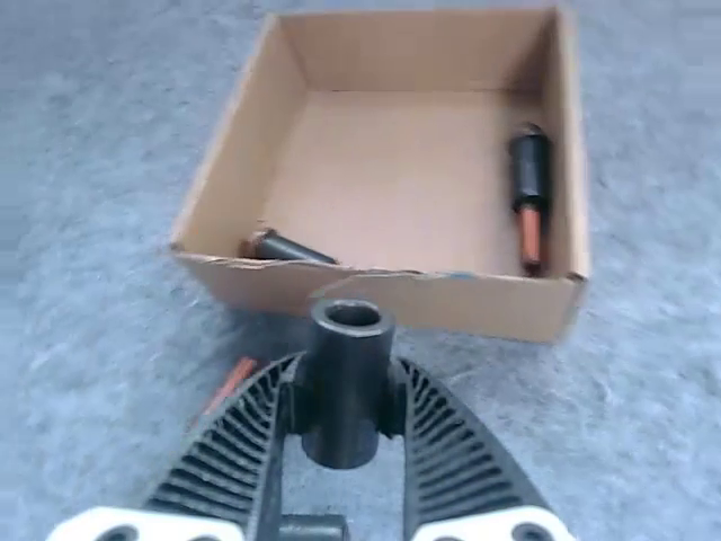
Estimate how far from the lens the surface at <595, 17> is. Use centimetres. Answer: 30.9
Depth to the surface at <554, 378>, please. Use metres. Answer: 0.199
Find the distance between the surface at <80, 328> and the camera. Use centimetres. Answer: 24.5
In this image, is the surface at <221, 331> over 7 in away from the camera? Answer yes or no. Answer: yes
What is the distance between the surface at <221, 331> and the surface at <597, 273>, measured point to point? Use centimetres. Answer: 16.9
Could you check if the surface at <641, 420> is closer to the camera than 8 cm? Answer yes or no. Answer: no
